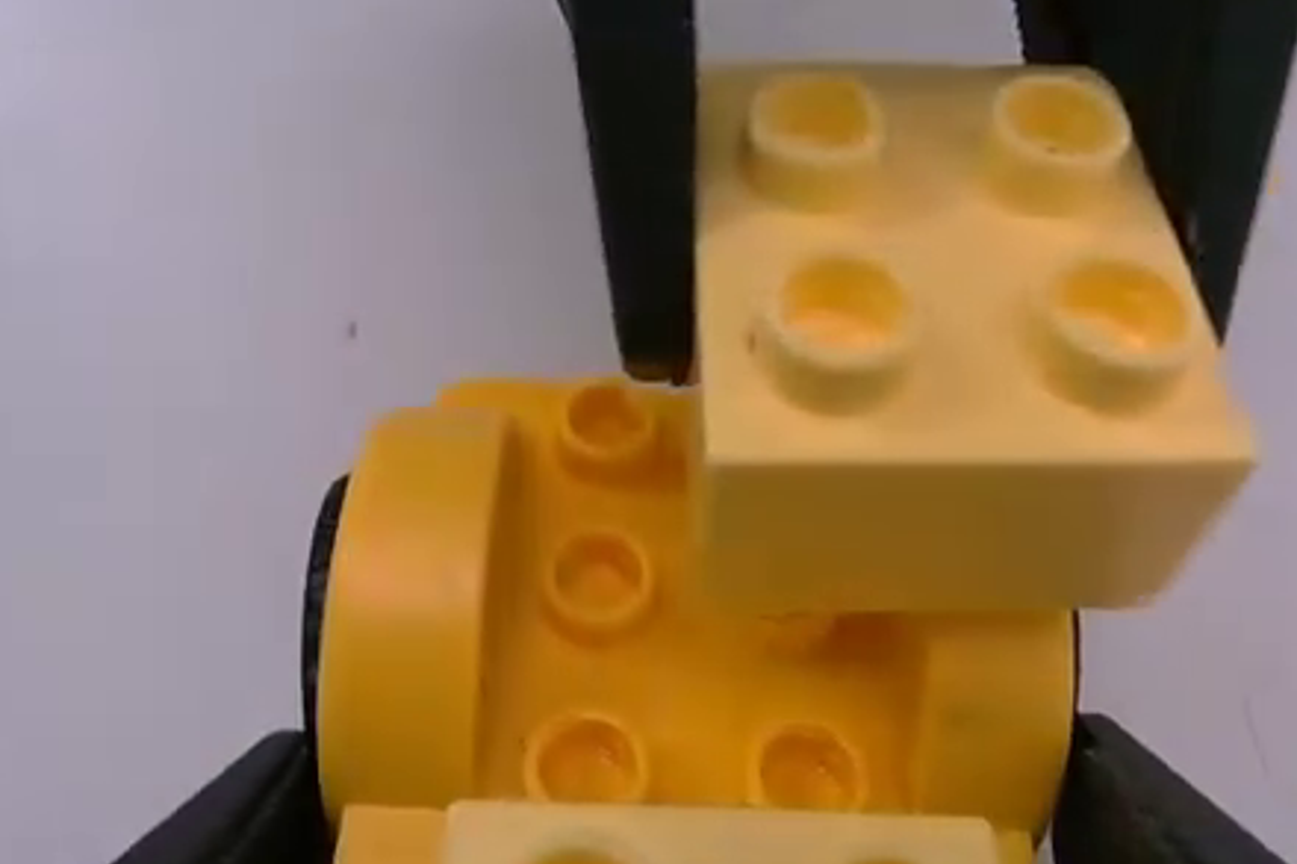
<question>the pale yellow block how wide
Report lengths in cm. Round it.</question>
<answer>3 cm.</answer>
